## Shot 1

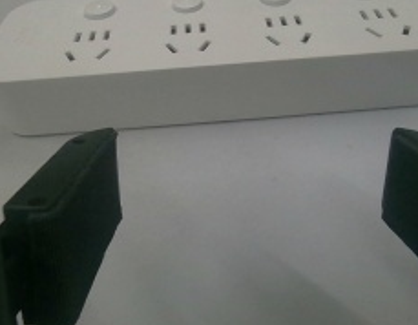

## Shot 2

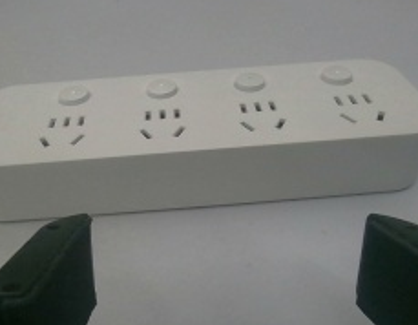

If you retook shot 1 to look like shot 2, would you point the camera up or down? up
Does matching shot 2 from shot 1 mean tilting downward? no
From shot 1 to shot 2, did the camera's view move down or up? up
